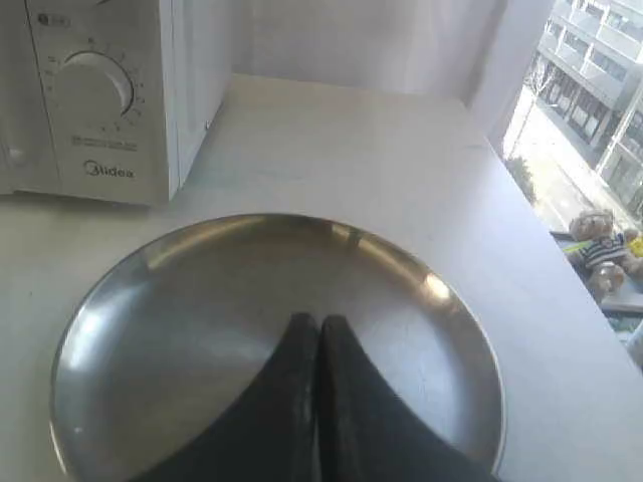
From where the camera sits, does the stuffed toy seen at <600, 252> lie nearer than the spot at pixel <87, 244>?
no
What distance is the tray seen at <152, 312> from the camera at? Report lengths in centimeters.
about 32.4 centimeters
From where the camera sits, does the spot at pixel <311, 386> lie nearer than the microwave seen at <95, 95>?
yes
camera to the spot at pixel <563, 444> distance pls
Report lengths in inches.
about 11.5 inches
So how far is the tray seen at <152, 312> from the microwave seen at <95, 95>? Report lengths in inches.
about 5.8 inches
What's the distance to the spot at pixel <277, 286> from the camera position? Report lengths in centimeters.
about 36.0 centimeters
